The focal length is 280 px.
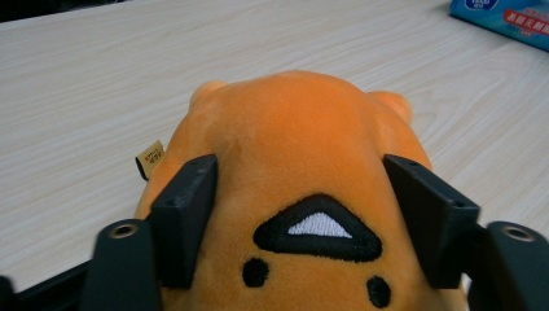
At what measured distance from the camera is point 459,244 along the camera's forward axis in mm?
69

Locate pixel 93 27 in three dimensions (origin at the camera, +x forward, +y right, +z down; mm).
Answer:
(317, -205, -145)

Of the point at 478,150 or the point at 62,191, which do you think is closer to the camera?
the point at 62,191

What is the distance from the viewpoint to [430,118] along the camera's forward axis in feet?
0.80

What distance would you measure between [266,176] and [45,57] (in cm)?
31.0

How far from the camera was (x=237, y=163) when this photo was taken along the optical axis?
0.279 feet

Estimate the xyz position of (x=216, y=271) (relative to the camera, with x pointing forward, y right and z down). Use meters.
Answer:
(0.071, -0.015, 0.029)

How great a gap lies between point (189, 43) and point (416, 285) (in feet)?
1.01

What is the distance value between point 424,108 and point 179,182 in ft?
0.80

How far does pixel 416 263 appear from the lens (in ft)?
0.24

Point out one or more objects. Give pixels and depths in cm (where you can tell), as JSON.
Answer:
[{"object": "small tan fabric label", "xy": [149, 158]}, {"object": "orange plush toy", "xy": [291, 169], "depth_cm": 7.9}]

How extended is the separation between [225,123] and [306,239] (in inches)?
1.85

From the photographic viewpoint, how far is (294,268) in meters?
0.07

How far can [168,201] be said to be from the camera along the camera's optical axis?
2.62 inches

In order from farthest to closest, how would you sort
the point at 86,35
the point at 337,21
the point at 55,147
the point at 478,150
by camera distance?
the point at 337,21 > the point at 86,35 > the point at 478,150 > the point at 55,147

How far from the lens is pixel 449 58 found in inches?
12.46

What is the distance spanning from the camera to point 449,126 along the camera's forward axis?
239 millimetres

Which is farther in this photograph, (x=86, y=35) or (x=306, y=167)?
(x=86, y=35)
